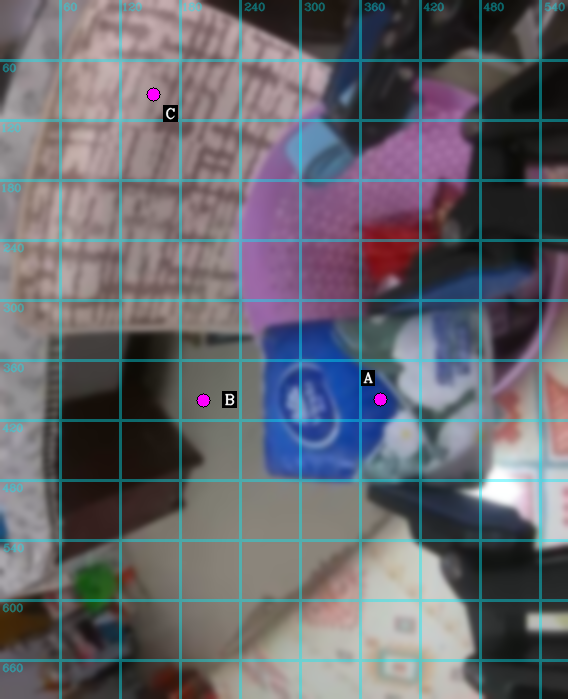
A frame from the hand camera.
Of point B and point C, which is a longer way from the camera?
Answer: point B
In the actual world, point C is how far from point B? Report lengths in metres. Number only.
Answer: 1.335
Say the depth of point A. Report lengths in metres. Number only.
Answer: 0.105
